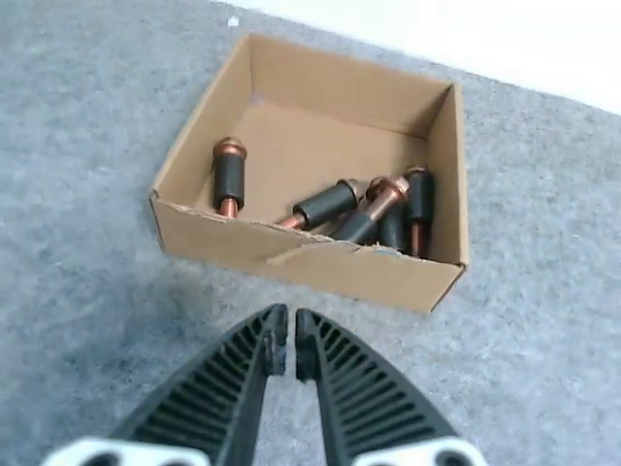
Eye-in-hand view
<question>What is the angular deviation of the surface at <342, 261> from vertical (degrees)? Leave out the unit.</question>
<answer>4</answer>
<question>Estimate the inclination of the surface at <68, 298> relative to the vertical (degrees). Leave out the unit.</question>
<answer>90</answer>
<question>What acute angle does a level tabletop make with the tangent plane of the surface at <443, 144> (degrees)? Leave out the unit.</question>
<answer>87</answer>
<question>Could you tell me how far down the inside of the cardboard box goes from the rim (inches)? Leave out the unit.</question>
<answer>2</answer>
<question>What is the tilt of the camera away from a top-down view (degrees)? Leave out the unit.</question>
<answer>39</answer>
